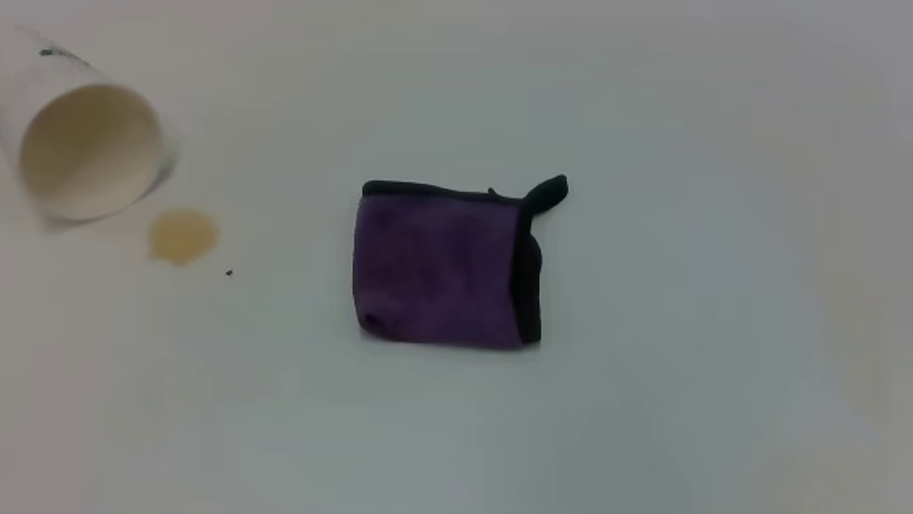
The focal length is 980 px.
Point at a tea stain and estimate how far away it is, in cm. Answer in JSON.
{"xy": [182, 234], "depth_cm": 60.5}
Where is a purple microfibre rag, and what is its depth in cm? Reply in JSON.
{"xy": [448, 263], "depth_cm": 57.2}
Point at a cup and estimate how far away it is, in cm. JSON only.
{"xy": [79, 137], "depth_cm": 60.5}
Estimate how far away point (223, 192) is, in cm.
62.3
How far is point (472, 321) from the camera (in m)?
0.559
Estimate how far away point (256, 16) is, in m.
0.707
